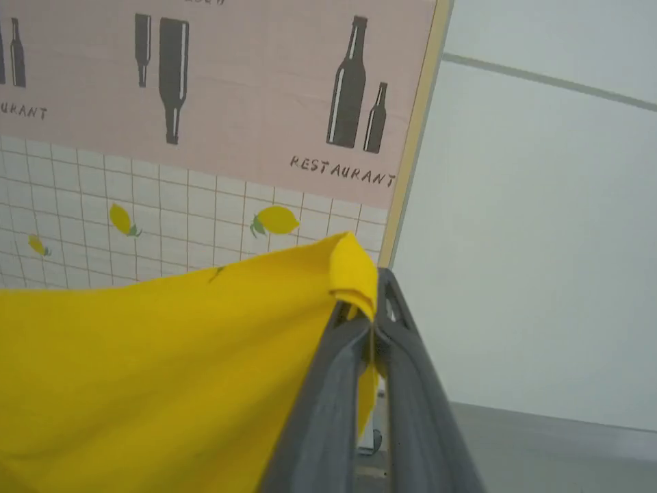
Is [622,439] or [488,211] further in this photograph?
[622,439]

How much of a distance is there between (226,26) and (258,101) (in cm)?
11.6

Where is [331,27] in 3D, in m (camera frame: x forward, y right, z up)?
(0.509, 0.006, 0.333)

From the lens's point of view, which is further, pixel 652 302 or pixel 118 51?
pixel 652 302

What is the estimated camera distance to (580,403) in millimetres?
840

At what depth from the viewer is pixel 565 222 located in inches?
27.07

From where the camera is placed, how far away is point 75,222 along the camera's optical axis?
651mm

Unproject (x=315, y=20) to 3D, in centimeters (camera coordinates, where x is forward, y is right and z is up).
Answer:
(50.8, -1.8, 34.2)

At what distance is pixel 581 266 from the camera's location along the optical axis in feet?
2.346

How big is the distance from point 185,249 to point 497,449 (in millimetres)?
888

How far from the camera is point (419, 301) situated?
2.593ft

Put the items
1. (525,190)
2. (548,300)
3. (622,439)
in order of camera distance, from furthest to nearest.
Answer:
1. (622,439)
2. (548,300)
3. (525,190)

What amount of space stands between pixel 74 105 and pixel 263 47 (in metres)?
0.332

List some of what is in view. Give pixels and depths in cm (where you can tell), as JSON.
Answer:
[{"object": "garment", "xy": [112, 370]}, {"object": "plain pale wall", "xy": [606, 239], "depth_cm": 68.7}]

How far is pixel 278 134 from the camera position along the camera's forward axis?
0.563 meters

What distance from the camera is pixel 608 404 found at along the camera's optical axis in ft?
2.731

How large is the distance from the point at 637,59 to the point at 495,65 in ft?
0.860

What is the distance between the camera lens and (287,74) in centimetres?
53.5
